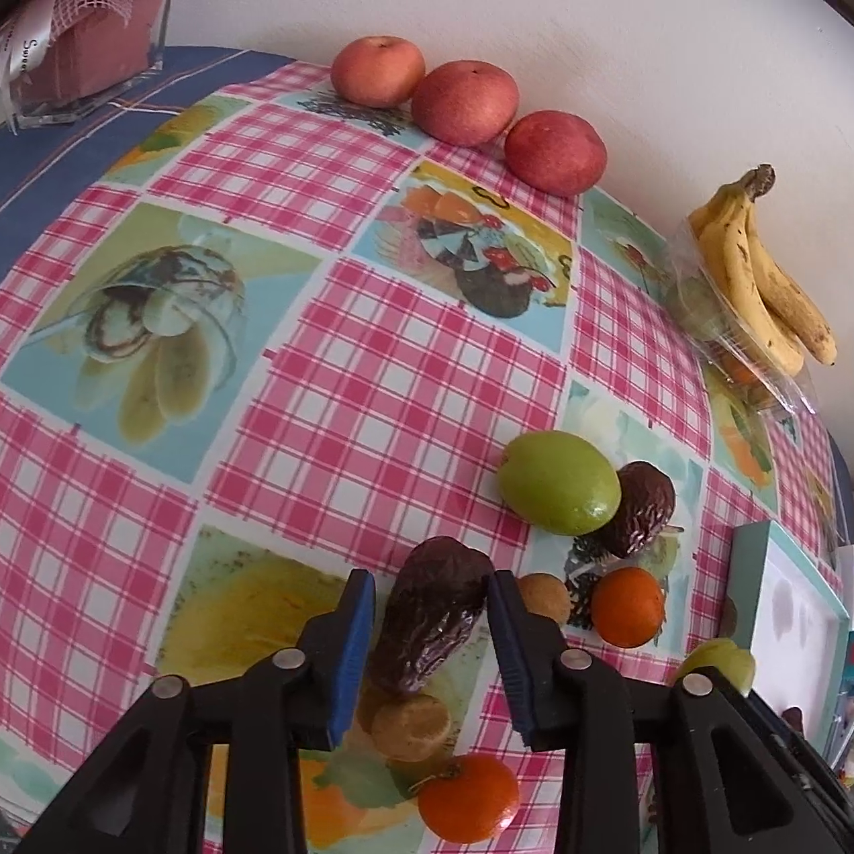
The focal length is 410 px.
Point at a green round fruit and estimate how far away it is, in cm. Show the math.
Pixel: (554, 477)
Endpoints: (540, 527), (579, 437)
Size in pixels = √((579 − 540)² + (527 − 437)²) = 98 px
Actual size ≈ 3.6 cm
Distance = focal length × actual size / size in pixels = 410 × 3.6 / 98 = 15.1 cm
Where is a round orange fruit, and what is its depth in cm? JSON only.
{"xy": [628, 598], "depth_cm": 14.6}
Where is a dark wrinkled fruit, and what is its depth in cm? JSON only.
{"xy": [435, 604], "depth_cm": 11.7}
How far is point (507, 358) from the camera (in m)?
0.184
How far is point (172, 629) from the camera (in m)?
0.111
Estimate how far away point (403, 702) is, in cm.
11.8
